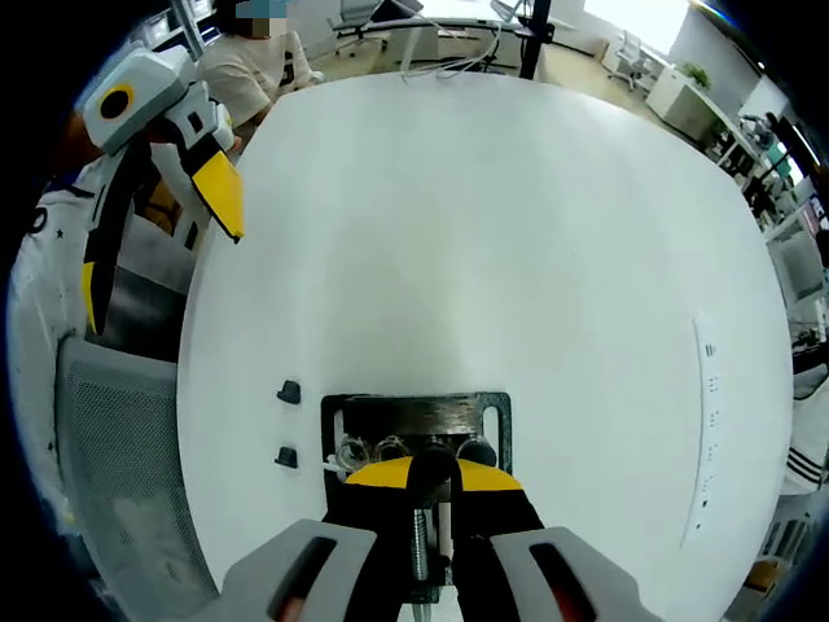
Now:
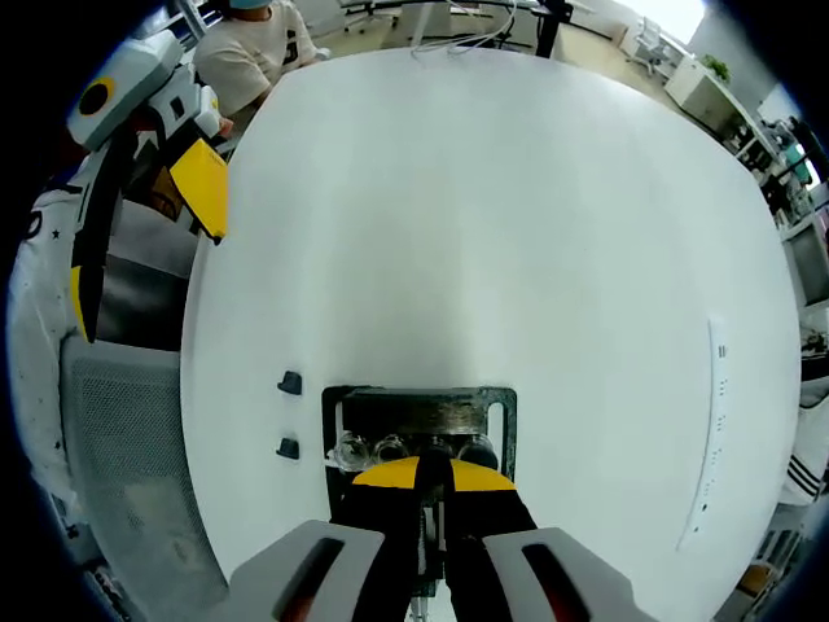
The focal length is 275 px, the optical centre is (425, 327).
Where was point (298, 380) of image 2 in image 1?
[297, 389]
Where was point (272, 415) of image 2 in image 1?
[270, 424]
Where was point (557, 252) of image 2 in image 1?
[543, 261]
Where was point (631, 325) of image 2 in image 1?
[618, 328]
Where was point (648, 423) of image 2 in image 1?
[641, 421]
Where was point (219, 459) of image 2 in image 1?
[215, 469]
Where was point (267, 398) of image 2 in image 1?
[266, 407]
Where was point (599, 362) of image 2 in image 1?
[588, 364]
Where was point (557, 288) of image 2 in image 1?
[545, 295]
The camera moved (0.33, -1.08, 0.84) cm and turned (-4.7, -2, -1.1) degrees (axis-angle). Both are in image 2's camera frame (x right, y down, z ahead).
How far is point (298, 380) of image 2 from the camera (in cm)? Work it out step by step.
Match in image 1: (297, 389)
Lens distortion: too large to triangulate
Estimated depth ≈ 18.7 cm
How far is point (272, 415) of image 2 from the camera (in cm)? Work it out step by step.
Match in image 1: (270, 424)
Lens distortion: too large to triangulate
Estimated depth ≈ 18.9 cm
